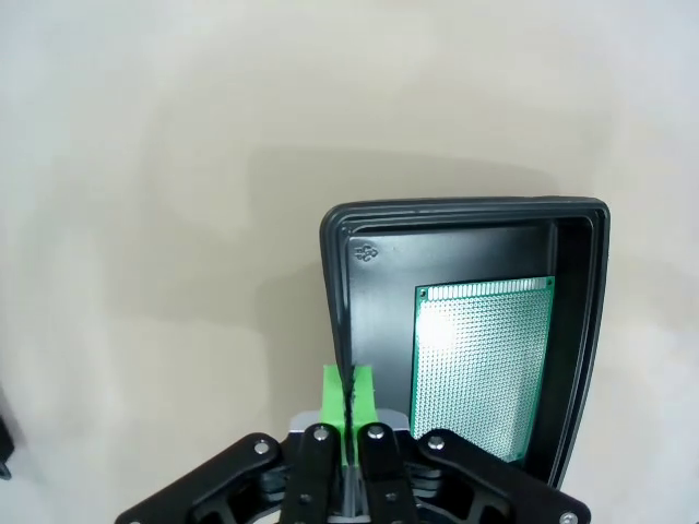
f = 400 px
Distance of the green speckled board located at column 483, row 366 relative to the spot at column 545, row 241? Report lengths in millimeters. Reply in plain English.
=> The Euclidean distance from the spot at column 545, row 241 to the green speckled board located at column 483, row 366 measures 64mm.
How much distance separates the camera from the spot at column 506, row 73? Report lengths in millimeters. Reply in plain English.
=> The distance from the camera to the spot at column 506, row 73 is 170mm.
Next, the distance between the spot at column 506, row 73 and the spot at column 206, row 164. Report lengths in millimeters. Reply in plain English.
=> From the spot at column 506, row 73 to the spot at column 206, row 164 it is 154mm.
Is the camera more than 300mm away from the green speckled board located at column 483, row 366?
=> No.
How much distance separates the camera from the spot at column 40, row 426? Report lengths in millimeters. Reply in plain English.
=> The range from the camera to the spot at column 40, row 426 is 205mm.
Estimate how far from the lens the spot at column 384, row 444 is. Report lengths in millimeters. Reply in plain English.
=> Seen from the camera, the spot at column 384, row 444 lies at a depth of 101mm.
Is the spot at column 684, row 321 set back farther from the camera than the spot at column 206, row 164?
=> Yes.
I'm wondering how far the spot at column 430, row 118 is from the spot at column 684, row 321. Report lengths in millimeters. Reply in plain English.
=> In the real scene, the spot at column 684, row 321 and the spot at column 430, row 118 are separated by 228mm, point to point.
